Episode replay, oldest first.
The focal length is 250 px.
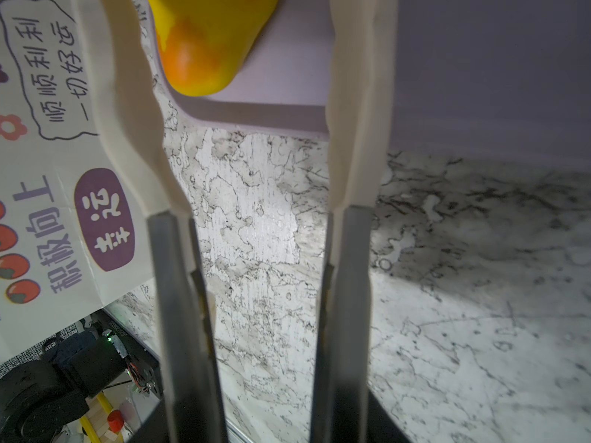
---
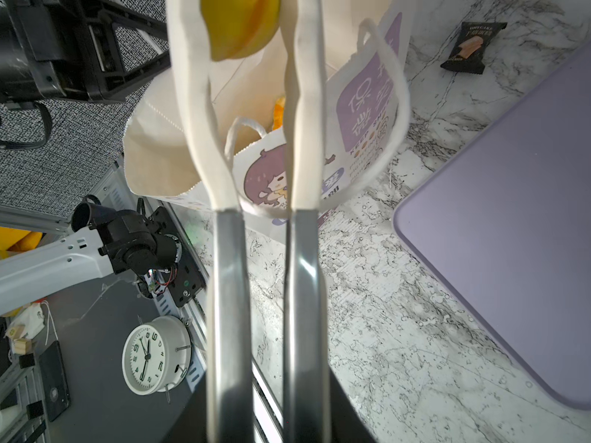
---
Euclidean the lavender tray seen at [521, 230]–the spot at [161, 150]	0.42 meters
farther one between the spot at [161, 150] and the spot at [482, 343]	The spot at [482, 343]
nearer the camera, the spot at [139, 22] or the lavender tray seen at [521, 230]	The spot at [139, 22]
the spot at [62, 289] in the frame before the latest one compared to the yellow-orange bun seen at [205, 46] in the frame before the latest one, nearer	The yellow-orange bun seen at [205, 46] in the frame before the latest one
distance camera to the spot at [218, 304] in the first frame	0.20 meters
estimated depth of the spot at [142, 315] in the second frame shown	0.48 meters
